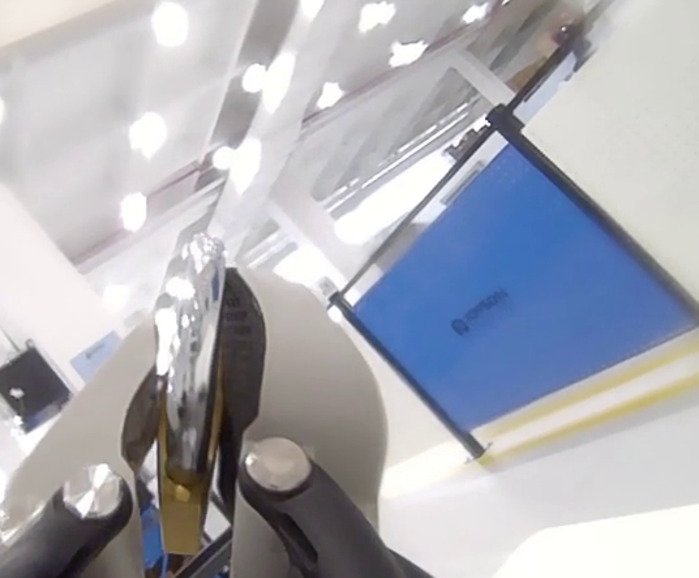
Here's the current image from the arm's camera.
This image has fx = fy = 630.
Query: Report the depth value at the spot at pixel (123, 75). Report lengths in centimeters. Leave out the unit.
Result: 436.5
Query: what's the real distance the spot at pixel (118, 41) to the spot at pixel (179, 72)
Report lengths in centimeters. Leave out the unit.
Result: 72.8
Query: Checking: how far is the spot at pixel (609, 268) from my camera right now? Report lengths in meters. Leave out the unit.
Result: 2.454
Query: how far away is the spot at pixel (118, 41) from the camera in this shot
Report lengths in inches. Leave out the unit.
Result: 161.9
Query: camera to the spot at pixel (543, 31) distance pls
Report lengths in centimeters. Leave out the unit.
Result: 681.2
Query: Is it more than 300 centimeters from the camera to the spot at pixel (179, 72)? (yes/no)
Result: yes
